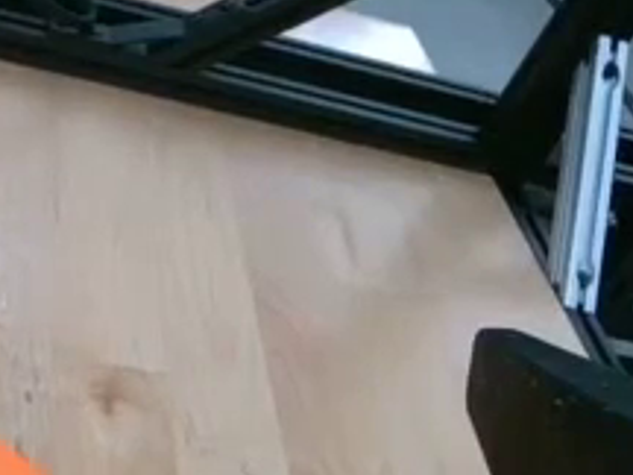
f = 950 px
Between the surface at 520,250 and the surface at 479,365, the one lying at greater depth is the surface at 520,250.
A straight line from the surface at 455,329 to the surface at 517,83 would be 18.3 cm long.
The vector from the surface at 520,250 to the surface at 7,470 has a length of 39.6 cm.
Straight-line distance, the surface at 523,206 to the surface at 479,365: 51.0 cm.
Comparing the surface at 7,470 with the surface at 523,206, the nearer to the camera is the surface at 7,470.
